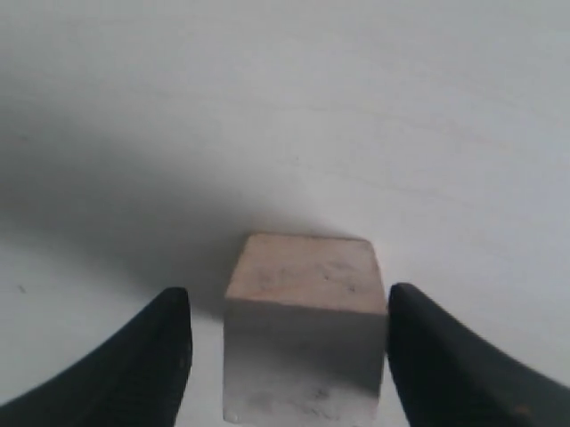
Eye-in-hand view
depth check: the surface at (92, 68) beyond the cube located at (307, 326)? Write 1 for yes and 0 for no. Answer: 1
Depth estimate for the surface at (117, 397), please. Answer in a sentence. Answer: In camera coordinates, the surface at (117, 397) has a depth of 72 millimeters.
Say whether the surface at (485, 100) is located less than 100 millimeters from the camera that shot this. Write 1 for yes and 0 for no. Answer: 0
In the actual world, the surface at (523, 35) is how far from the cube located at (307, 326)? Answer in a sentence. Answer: The distance separating the surface at (523, 35) and the cube located at (307, 326) is roughly 97 millimeters.
